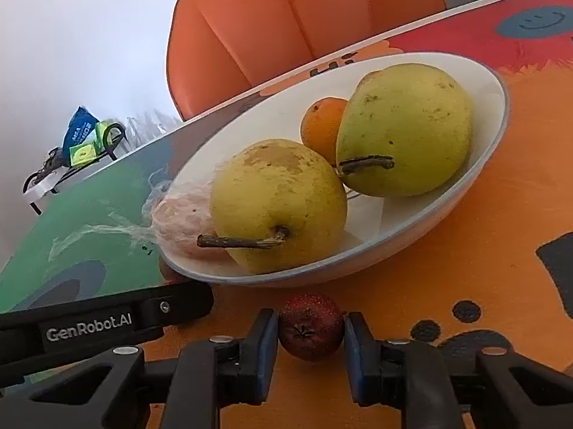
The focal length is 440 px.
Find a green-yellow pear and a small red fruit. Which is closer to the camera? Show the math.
Green-yellow pear: pixel (405, 134), depth ≈ 17.9 cm
Small red fruit: pixel (309, 320), depth ≈ 12.8 cm
Depths: 12.8 < 17.9
Closer to the camera: small red fruit
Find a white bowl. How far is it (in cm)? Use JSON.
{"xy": [388, 234], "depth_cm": 15.2}
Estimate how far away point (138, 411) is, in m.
0.08
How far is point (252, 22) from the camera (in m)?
0.70
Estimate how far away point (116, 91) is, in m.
1.88
